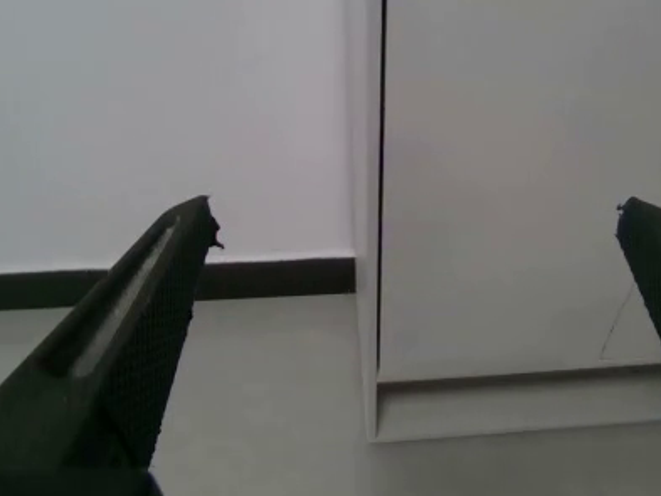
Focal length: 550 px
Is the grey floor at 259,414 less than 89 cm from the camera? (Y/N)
Y
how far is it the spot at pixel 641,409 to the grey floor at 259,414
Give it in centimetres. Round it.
43 cm
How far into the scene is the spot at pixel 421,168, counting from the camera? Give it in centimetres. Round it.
34 cm
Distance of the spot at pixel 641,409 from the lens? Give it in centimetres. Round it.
59 cm
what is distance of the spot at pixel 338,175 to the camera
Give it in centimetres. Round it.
60 cm
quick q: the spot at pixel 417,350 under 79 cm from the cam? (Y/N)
Y
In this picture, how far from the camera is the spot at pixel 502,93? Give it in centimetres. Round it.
31 cm
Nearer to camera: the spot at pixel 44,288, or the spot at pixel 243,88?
the spot at pixel 243,88
